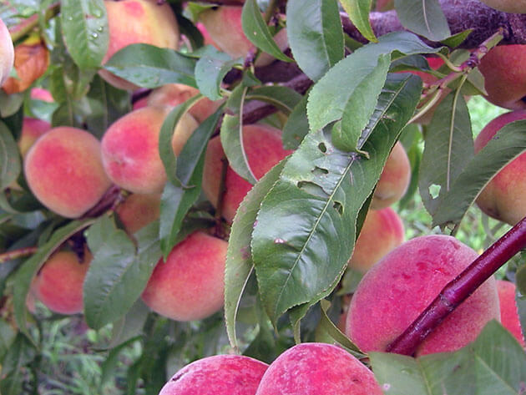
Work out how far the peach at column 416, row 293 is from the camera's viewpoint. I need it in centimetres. 41.0
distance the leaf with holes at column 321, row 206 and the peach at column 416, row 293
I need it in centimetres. 5.9
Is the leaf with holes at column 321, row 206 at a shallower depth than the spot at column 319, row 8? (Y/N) Y
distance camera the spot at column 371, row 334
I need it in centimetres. 41.2
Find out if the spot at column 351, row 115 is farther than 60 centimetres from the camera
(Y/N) N
